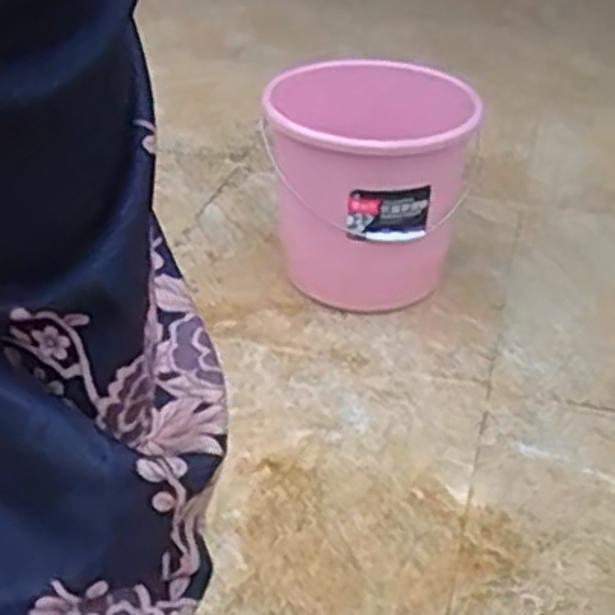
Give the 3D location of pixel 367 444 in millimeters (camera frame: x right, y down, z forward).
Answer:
(81, 183, 1223)

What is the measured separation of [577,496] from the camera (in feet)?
3.83

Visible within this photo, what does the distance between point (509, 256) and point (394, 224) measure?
408mm

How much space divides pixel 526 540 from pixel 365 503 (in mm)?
198

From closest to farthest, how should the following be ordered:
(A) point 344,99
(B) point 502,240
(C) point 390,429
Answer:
1. (C) point 390,429
2. (A) point 344,99
3. (B) point 502,240

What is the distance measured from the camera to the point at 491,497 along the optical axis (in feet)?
3.77

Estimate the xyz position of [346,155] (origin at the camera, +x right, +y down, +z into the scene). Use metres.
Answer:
(0.058, -0.226, 1.331)

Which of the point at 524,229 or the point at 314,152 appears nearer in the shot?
the point at 314,152

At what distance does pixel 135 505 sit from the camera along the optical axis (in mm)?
290

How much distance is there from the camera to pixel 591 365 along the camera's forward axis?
1394 mm

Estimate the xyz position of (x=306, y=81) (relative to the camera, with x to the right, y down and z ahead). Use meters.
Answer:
(-0.001, -0.352, 1.392)

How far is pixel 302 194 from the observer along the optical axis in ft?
4.46

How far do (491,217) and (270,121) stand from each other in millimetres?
599

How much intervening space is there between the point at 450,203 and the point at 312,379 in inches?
13.26

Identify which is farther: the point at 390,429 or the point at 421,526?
the point at 390,429

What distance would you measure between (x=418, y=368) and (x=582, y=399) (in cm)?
24.3

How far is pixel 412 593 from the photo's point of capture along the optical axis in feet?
3.38

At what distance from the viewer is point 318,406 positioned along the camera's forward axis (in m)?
1.29

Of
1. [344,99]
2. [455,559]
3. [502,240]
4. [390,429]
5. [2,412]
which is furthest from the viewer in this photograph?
[502,240]

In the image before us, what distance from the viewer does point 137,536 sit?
0.29 m

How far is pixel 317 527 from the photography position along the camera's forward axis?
3.618 ft

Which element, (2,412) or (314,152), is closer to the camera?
(2,412)

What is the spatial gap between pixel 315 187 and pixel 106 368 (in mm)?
1088
